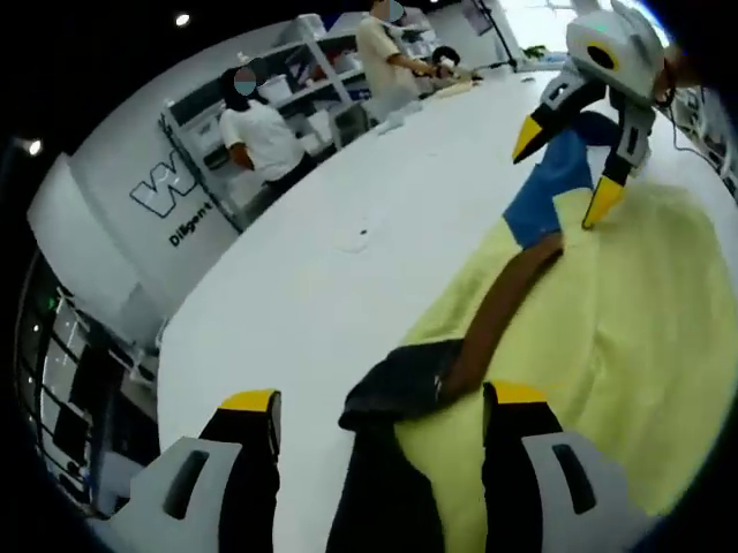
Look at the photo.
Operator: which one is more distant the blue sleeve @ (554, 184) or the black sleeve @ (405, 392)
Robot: The blue sleeve.
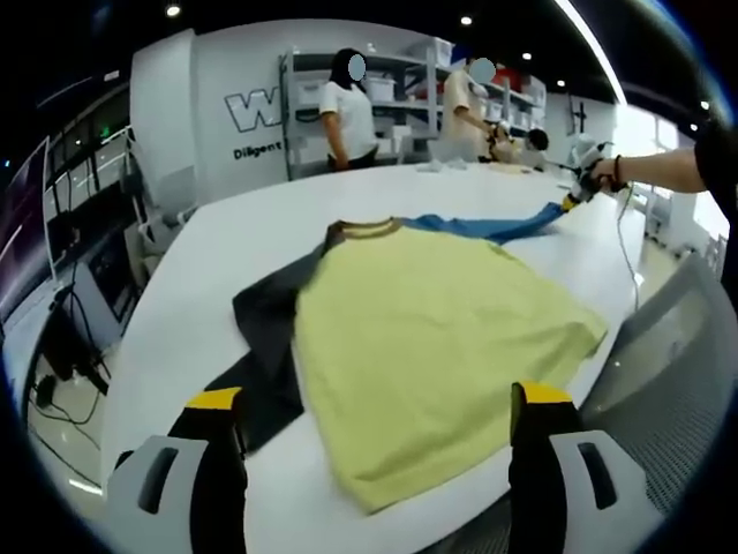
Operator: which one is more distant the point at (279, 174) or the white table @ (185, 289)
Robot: The point at (279, 174).
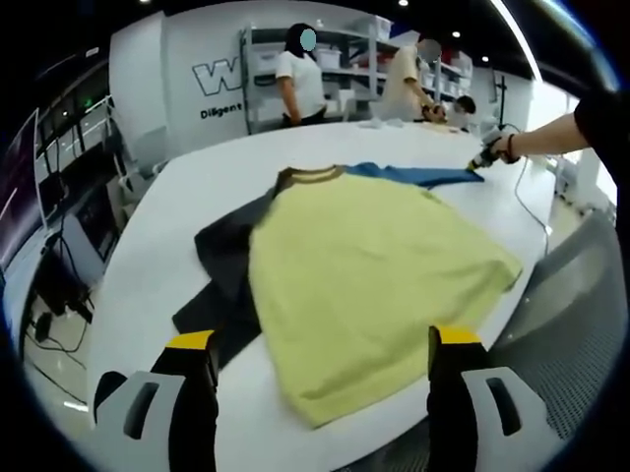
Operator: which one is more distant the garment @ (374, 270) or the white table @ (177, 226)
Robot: The white table.
